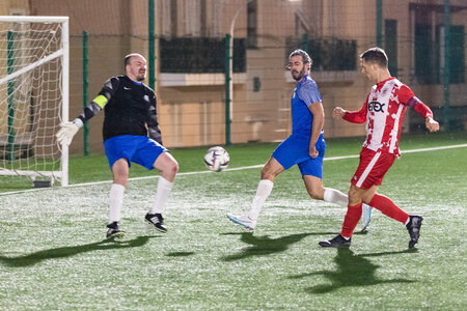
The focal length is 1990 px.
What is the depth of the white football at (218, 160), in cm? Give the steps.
Edge pixels: (203, 158), (229, 158)
Actual span: about 25.2 cm
Span in the image = 229 - 203 = 26 px
Distance = focal length * actual span / span in the image = 1990 * 25.2 / 26 = 1928.8 cm
